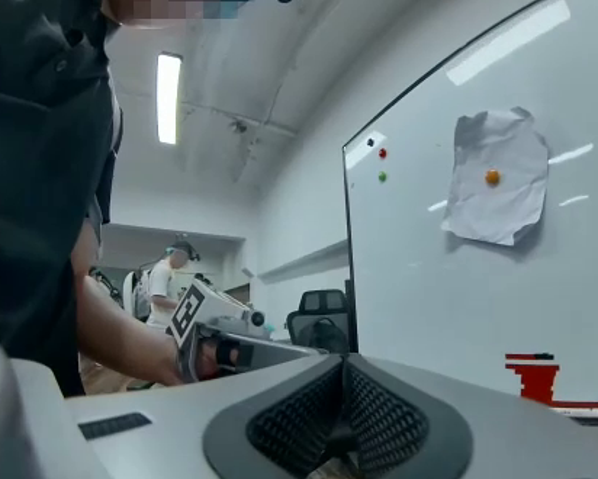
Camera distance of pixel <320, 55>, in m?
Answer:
1.67 meters
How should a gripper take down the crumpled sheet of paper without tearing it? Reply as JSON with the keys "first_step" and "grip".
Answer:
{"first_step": "Remove the round orange magnet while supporting the sheet", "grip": "Pinch a loose edge gently and avoid tugging"}
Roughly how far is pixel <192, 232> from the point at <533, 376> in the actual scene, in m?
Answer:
3.94 meters
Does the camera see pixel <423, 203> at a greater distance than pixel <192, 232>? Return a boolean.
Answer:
False
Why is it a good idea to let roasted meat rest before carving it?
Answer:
Resting helps the meat hold on to its juices when it is cut.
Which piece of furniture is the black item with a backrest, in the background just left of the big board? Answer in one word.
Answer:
Chair
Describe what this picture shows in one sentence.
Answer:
A close-up view over a grey gripper in a white room shows a person's arm on the left, a whiteboard with a creased sheet pinned to it on the right, and another person and a black office chair in the background.
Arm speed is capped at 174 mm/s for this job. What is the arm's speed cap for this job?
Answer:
174 mm/s
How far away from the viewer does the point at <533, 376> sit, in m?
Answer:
0.21 meters
